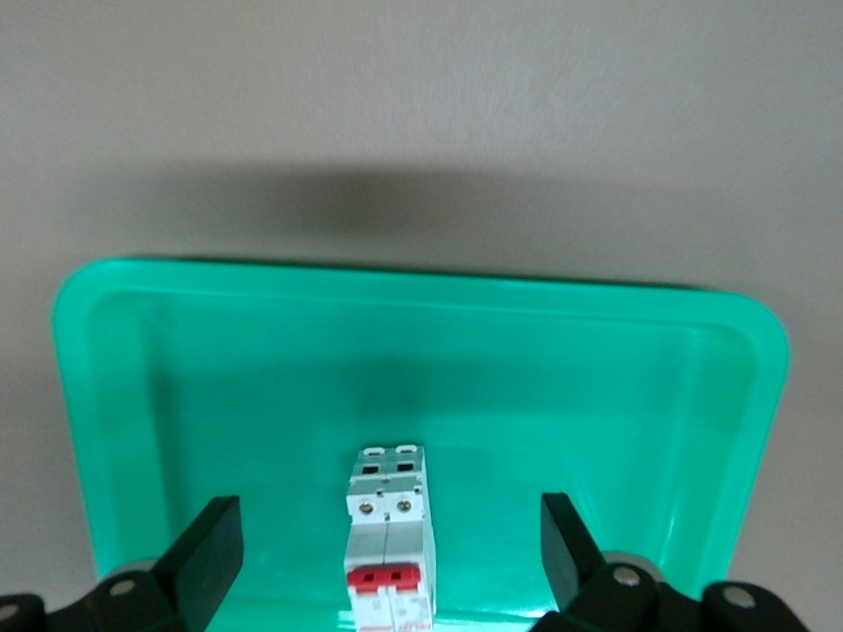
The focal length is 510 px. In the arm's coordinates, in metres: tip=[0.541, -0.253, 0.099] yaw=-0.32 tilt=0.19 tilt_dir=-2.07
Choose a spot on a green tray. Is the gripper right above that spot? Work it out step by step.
Green tray: pixel (217, 378)
Where the gripper would land: (408, 375)
Offset right in the image ≈ -0.099 m
Offset up in the image ≈ -0.002 m
Image right, in the arm's axes = (cos(yaw), sin(yaw)) = (cos(-0.32), sin(-0.32)) = (0.949, -0.315)
Image up, in the arm's axes = (-sin(yaw), cos(yaw)) = (0.315, 0.949)
Move = offset right × image right + offset up × image up = -0.099 × (0.949, -0.315) + (-0.002) × (0.315, 0.949) = (-0.095, 0.029) m
New position = tip + move = (0.541, -0.253) + (-0.095, 0.029) = (0.446, -0.224) m
Distance to move = √((-0.095)² + 0.029²) = 0.099 m
Lined up (within 0.02 m)? 0.099 ≥ 0.02, so no
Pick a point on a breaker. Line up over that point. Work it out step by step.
Breaker: pixel (390, 553)
Where the gripper would land: (408, 375)
Offset right in the image ≈ -0.005 m
Offset up in the image ≈ -0.057 m
Image right, in the arm's axes = (cos(yaw), sin(yaw)) = (cos(-0.32), sin(-0.32)) = (0.949, -0.315)
Image up, in the arm's axes = (-sin(yaw), cos(yaw)) = (0.315, 0.949)
Move = offset right × image right + offset up × image up = -0.005 × (0.949, -0.315) + (-0.057) × (0.315, 0.949) = (-0.023, -0.053) m
New position = tip + move = (0.541, -0.253) + (-0.023, -0.053) = (0.518, -0.306) m
Distance to move = √((-0.023)² + (-0.053)²) = 0.058 m
Lined up already (within 0.02 m)? 0.058 ≥ 0.02, so no
